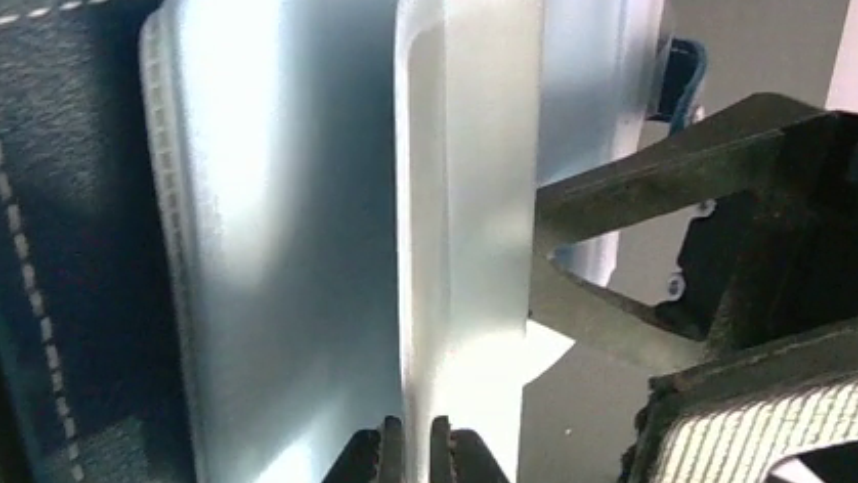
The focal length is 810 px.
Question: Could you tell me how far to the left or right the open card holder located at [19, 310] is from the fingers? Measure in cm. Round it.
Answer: Left 4 cm

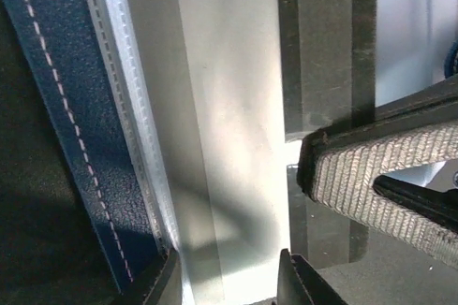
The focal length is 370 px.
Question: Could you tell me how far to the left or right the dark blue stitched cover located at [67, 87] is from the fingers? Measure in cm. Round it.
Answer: Left 3 cm

